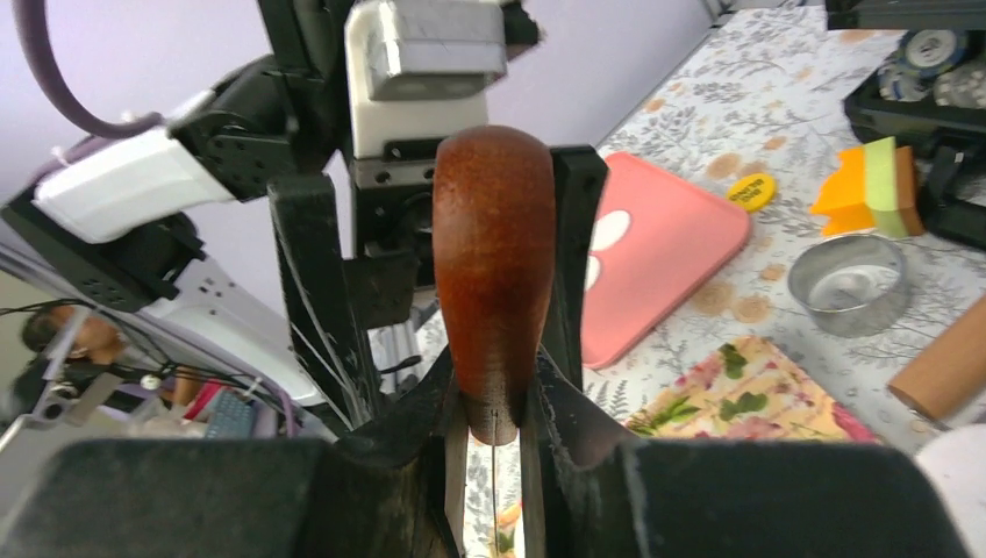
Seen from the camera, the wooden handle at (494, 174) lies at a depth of 6.5 centimetres.
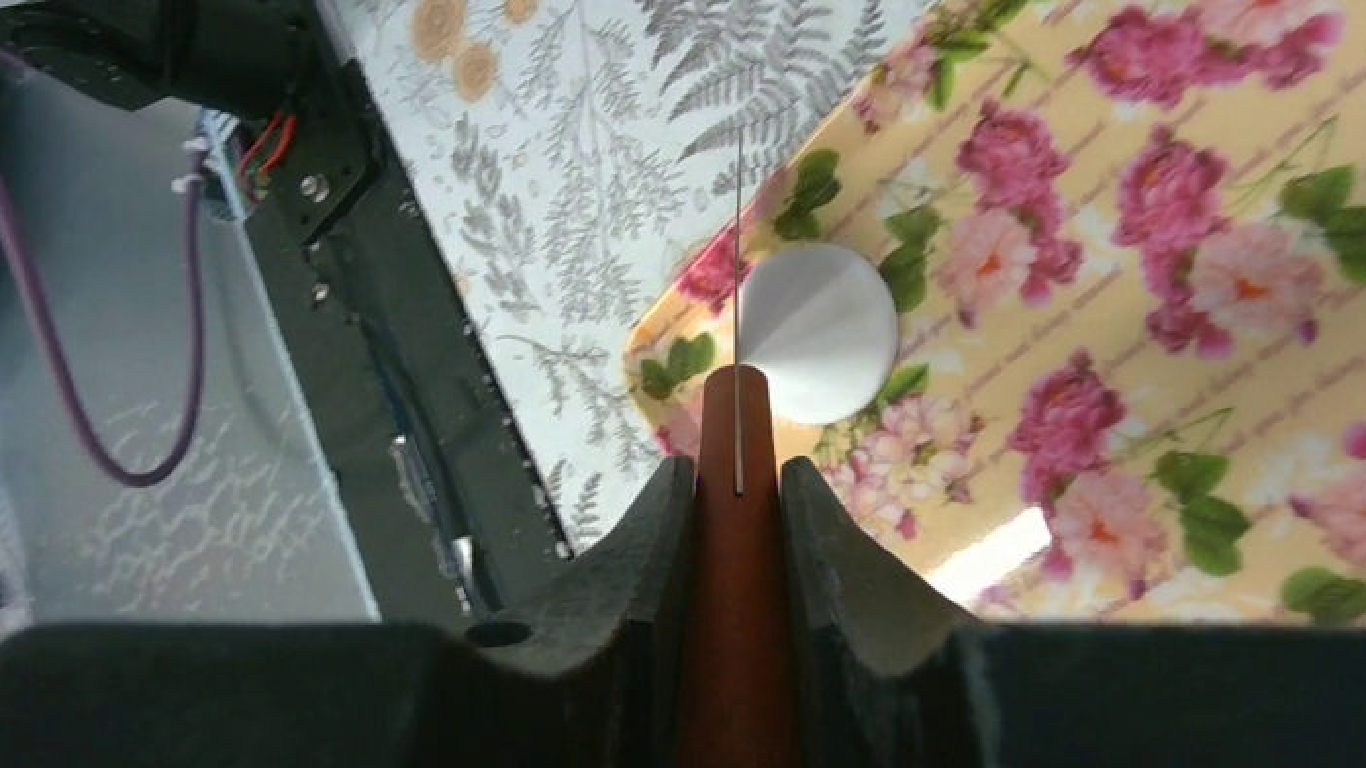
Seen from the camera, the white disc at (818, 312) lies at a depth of 28.5 centimetres.
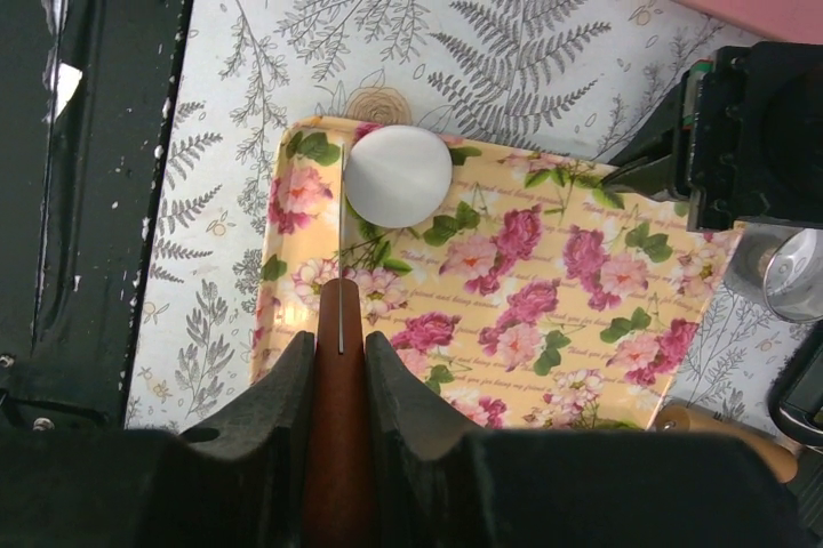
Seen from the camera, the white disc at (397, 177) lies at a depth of 29.0 centimetres.
